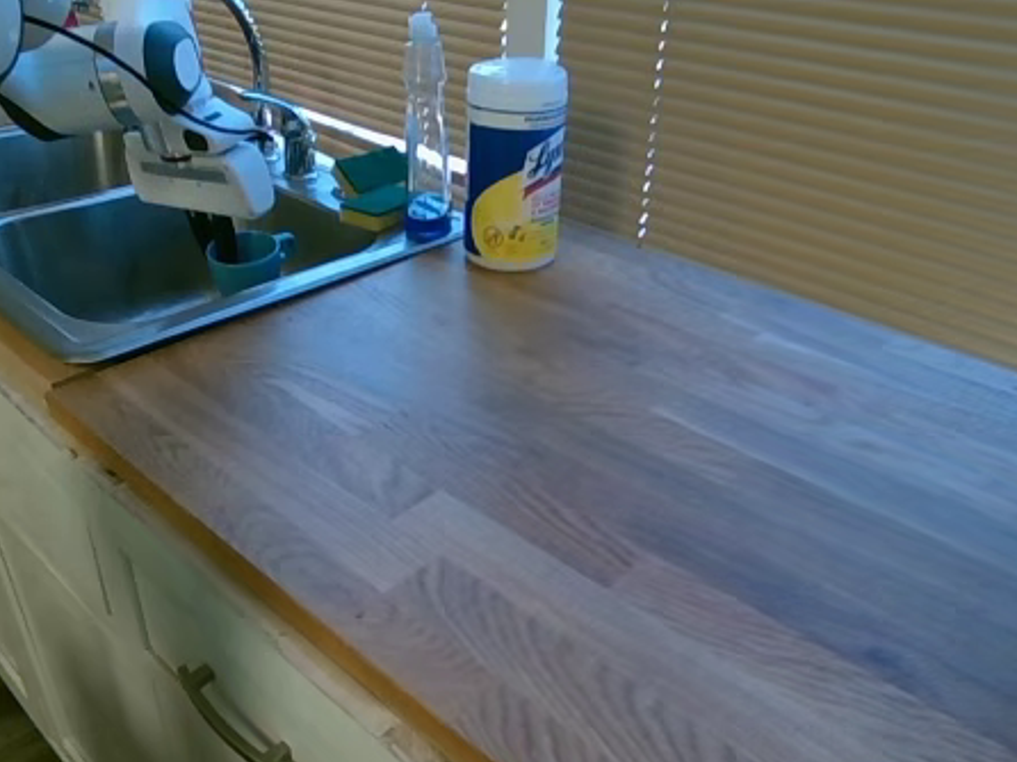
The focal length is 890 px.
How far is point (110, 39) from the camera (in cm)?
80.4
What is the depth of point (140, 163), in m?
1.023
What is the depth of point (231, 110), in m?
0.947
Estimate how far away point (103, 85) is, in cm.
81.2
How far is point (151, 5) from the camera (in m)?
0.841
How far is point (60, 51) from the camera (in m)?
0.808
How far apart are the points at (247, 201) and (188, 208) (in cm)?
11.8
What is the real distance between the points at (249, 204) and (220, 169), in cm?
4.9
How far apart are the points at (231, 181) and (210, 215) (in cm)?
7.9
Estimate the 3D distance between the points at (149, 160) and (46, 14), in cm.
39.5
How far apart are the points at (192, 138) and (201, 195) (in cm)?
8.2
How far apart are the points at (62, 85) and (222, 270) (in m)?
0.293
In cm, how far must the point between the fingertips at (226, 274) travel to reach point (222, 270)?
1.8
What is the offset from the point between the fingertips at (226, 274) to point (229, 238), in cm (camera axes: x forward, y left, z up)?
-3.4, -1.1, 3.8
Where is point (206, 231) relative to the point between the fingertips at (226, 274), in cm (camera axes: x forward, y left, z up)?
-4.0, 1.4, 4.5
